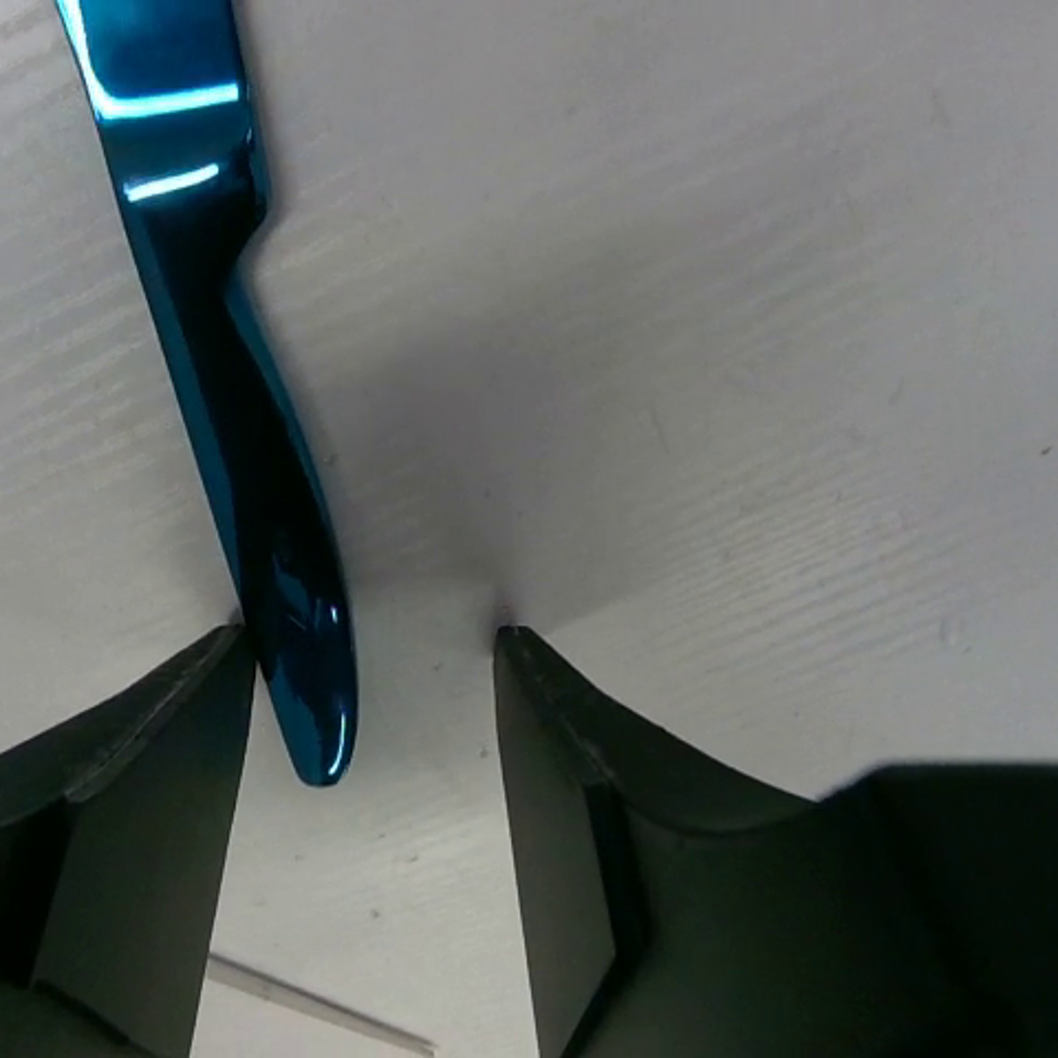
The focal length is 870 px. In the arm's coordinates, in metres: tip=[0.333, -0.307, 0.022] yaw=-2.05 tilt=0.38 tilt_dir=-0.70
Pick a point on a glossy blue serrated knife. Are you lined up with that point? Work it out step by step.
Glossy blue serrated knife: pixel (159, 60)
Going straight down, the gripper lands at: (371, 640)
Gap right in the picture ≈ -0.024 m
Gap up in the picture ≈ 0.088 m
Picture right, in the arm's axes = (cos(yaw), sin(yaw)) = (cos(-2.05), sin(-2.05)) = (-0.461, -0.887)
Picture up, in the arm's axes = (-sin(yaw), cos(yaw)) = (0.887, -0.461)
Move = gap right · picture right + gap up · picture up = -0.024 · (-0.461, -0.887) + 0.088 · (0.887, -0.461) = (0.089, -0.019) m
Target = tip + move = (0.333, -0.307) + (0.089, -0.019) = (0.422, -0.326) m
Distance to move = √(0.089² + (-0.019)²) = 0.091 m
Lined up (within 0.02 m)? 0.091 ≥ 0.02, so no
